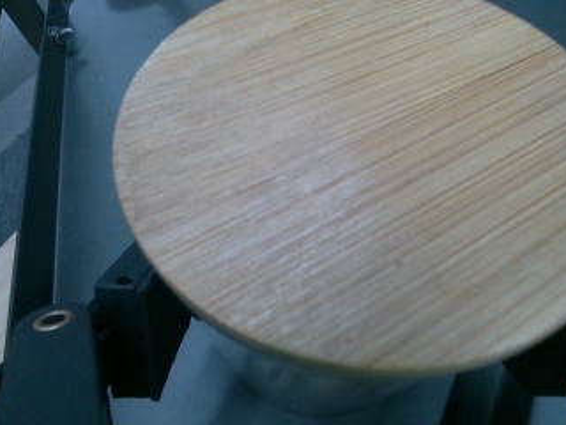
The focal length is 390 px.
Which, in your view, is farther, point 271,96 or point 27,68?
point 27,68

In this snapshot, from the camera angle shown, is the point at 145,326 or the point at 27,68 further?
the point at 27,68

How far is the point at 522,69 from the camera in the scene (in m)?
0.07

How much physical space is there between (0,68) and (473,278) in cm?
173.8

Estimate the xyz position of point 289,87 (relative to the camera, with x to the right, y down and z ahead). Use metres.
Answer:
(0.001, -0.021, 0.065)

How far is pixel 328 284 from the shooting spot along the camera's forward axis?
0.162 feet

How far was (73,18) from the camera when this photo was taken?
0.22m

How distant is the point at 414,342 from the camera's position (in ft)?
0.15

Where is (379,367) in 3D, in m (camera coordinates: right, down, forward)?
(0.011, 0.018, 0.045)

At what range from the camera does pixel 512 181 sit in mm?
57

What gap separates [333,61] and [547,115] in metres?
0.04

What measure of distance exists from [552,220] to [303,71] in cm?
4.5

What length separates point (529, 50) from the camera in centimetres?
7.0

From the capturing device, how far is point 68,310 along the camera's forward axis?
0.07 metres

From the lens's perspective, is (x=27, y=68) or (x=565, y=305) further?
(x=27, y=68)

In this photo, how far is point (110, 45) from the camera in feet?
0.68

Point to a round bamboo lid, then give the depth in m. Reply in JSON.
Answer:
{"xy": [377, 177], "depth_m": 0.057}
